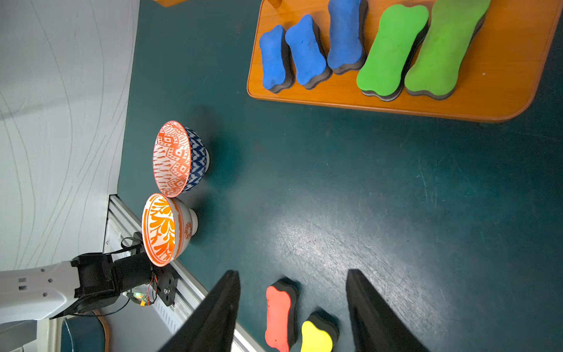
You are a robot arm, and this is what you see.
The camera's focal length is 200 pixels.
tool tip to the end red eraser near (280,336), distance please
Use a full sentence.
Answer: Measured from the fingertips, the end red eraser near (280,336) is 20 cm away.
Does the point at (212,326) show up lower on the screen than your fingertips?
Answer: Yes.
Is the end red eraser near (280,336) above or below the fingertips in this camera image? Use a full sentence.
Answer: In the camera image, the end red eraser near (280,336) is below the fingertips.
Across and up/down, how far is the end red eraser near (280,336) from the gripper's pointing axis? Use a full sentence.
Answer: The in-plane displacement from the gripper axis to the end red eraser near (280,336) amounts to 1 cm left and 19 cm down.
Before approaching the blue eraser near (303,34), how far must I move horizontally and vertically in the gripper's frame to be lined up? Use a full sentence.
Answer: The sideways and vertical offset from the gripper's axis to the blue eraser near (303,34) is 1 cm right and 12 cm up.
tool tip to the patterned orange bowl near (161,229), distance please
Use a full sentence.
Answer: Measured from the fingertips, the patterned orange bowl near (161,229) is 37 cm away.
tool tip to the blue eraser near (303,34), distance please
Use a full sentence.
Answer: Measured from the fingertips, the blue eraser near (303,34) is 24 cm away.
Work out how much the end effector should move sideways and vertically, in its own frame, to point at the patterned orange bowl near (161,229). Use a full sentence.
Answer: To line the gripper up with the patterned orange bowl near (161,229) in its own frame, it should move 24 cm left and 17 cm down.
